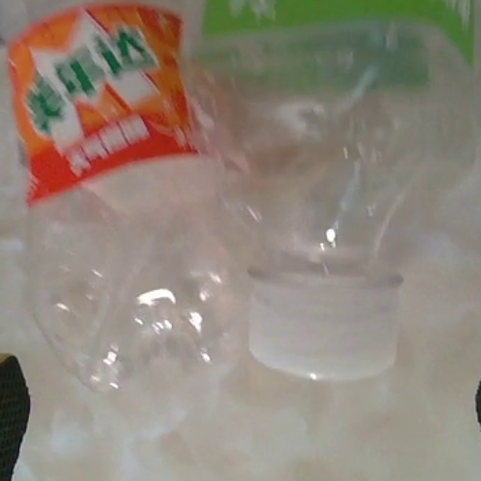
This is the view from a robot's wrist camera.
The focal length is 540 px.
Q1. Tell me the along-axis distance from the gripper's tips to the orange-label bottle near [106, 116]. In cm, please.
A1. about 4.8 centimetres

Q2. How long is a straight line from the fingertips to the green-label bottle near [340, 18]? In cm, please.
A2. about 6.4 centimetres

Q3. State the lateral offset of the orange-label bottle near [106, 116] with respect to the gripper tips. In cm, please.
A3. 3.3 centimetres left

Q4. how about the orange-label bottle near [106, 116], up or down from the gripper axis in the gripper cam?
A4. up

